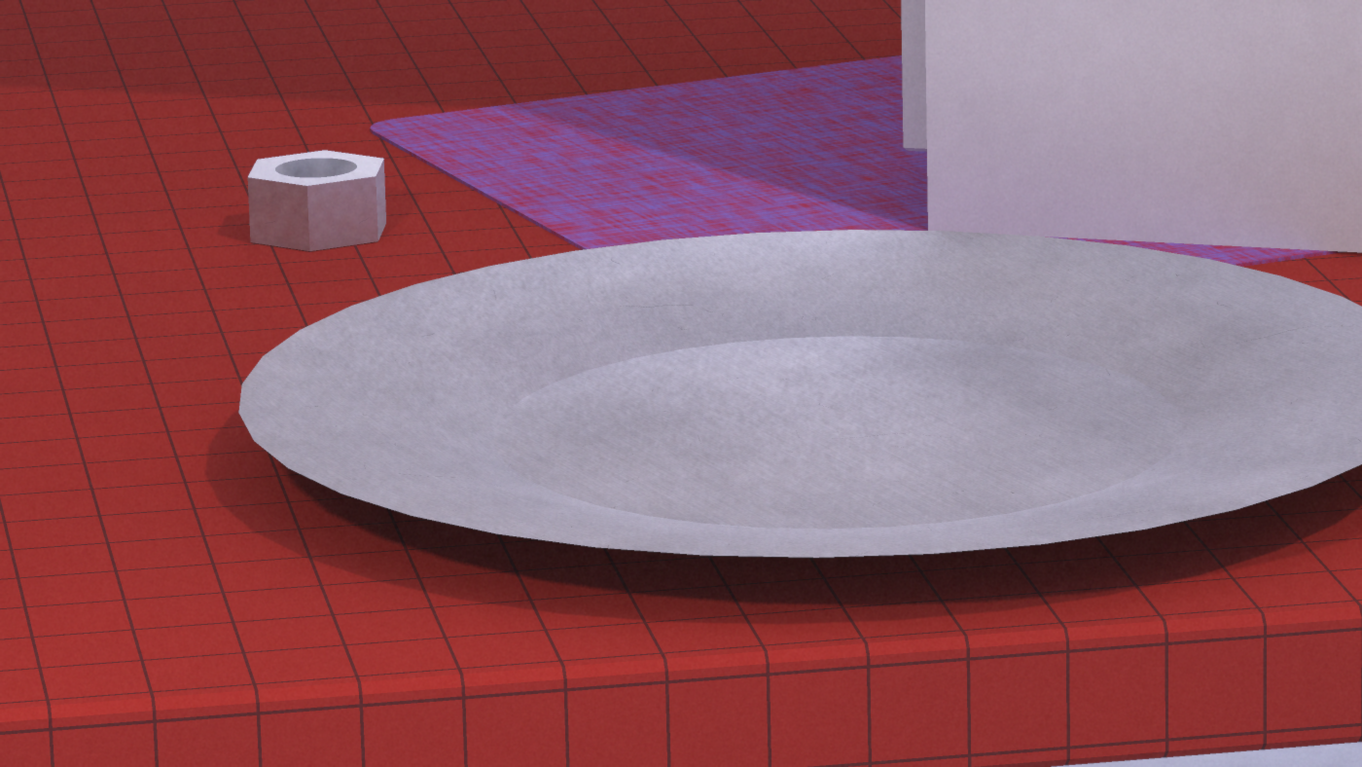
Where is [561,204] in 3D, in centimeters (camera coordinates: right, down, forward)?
(-3.0, -4.5, 162.4)

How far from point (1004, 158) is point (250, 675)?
37.0 centimetres

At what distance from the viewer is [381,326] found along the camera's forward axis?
146.3 cm

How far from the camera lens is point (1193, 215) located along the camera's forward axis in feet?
5.147

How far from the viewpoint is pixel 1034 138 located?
1575mm

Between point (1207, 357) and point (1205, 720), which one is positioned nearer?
point (1205, 720)

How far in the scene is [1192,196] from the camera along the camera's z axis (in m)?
1.568

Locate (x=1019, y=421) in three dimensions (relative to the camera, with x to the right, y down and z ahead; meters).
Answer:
(0.074, 0.008, 1.409)

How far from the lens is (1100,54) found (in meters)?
1.565

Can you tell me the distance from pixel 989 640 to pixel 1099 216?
31.2 centimetres

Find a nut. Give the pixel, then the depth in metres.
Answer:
[317,200], 1.584 metres

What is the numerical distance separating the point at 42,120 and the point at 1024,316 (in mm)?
360

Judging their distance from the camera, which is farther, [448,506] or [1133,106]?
[1133,106]

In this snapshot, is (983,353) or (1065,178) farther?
(1065,178)

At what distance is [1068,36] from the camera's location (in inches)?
61.64

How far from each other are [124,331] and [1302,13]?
294 mm

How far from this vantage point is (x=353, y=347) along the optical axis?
1.447m

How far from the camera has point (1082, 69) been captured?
61.69 inches
